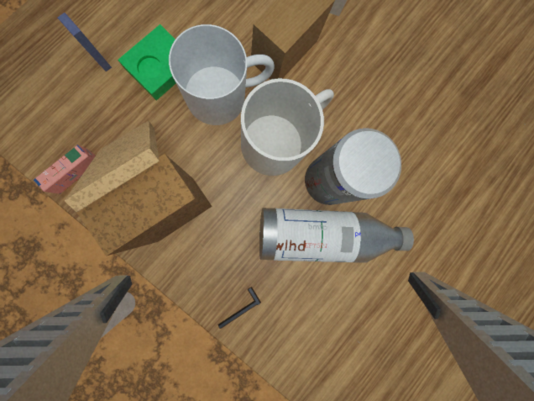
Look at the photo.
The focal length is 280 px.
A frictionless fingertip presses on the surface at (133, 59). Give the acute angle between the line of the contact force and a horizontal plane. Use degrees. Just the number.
89
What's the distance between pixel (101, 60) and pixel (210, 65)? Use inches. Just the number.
5.1
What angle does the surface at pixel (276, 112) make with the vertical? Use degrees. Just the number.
1
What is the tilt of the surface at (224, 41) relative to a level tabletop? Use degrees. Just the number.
90
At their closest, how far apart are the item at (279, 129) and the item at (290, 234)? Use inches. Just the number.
1.7
